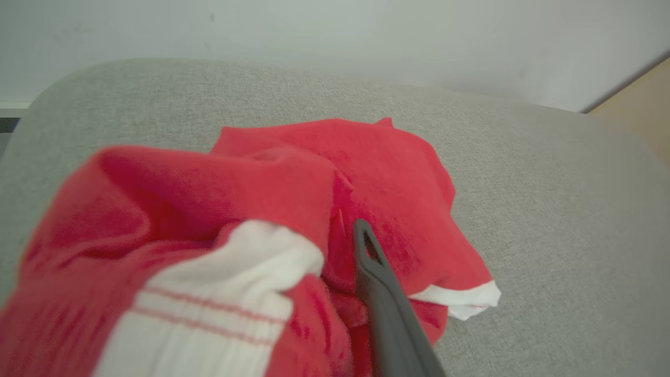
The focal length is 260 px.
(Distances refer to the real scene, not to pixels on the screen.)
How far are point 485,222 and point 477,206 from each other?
1.2 centimetres

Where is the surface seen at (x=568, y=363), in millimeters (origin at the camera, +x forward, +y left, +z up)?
(134, -132, -86)

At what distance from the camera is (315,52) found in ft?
1.382

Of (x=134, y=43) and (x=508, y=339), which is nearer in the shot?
(x=508, y=339)

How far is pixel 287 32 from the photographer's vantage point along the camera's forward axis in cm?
38.6

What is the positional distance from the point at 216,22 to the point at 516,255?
45.3cm

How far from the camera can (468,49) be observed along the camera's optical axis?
1.502 feet

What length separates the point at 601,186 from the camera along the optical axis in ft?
0.751

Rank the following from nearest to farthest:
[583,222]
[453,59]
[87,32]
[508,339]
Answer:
[508,339] < [583,222] < [87,32] < [453,59]

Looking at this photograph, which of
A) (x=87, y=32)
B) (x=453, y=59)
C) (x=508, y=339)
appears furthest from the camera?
(x=453, y=59)

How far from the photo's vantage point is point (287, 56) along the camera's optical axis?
419 millimetres

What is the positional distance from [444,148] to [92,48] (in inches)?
19.30

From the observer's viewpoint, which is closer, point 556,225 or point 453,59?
point 556,225

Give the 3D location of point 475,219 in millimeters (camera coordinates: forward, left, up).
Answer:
(169, -95, -6)

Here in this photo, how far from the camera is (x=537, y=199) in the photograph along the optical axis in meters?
0.194

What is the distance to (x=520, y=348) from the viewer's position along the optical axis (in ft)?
0.435

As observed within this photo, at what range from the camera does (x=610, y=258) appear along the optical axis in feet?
0.593

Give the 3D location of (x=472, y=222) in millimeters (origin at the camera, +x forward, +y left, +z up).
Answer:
(167, -92, -8)

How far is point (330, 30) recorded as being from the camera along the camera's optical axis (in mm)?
394

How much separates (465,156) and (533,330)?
12.7cm

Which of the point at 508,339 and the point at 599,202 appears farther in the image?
the point at 599,202

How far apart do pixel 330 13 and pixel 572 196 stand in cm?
38.3

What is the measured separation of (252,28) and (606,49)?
703 millimetres
